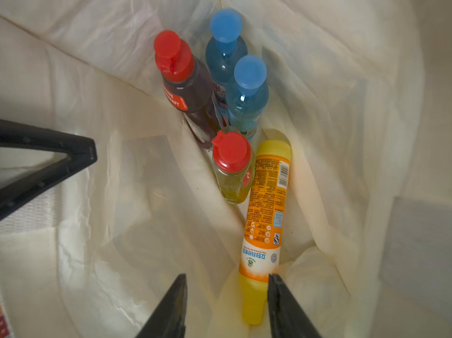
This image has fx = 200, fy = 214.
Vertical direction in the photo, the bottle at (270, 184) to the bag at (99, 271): down.
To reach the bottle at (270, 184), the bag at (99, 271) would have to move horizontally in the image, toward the right.
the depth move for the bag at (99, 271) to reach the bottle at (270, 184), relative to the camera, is farther
